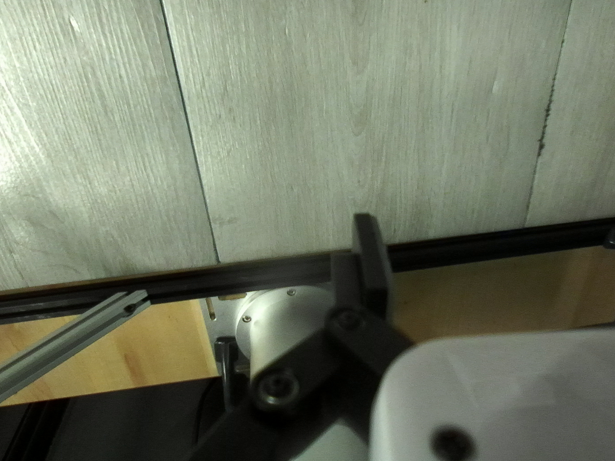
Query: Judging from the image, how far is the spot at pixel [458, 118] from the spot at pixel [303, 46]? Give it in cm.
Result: 14.5 centimeters
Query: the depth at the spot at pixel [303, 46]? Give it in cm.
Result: 34.6 centimeters
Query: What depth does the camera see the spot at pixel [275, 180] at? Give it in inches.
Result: 15.9 inches
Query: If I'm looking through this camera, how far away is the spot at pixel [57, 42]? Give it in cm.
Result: 32.9 centimeters
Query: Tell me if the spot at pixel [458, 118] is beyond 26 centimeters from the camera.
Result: Yes
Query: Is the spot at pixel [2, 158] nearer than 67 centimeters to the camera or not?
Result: Yes
